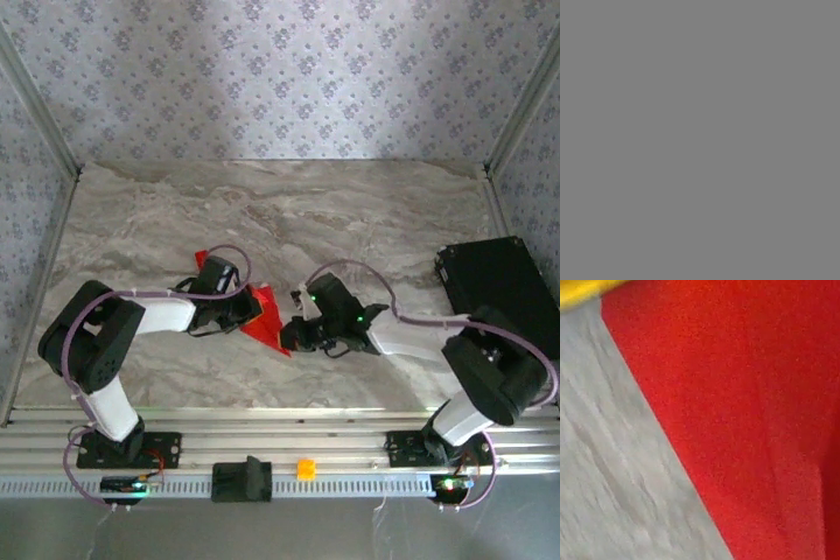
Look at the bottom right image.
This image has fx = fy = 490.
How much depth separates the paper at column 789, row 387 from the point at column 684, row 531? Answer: around 2.4 centimeters
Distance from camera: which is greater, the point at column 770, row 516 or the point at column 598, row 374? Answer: the point at column 598, row 374
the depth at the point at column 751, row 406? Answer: around 12.9 centimeters
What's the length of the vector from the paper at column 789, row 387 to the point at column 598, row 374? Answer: around 7.4 centimeters
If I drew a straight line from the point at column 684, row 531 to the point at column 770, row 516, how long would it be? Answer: around 3.1 centimeters
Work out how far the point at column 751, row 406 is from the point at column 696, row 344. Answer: around 2.4 centimeters
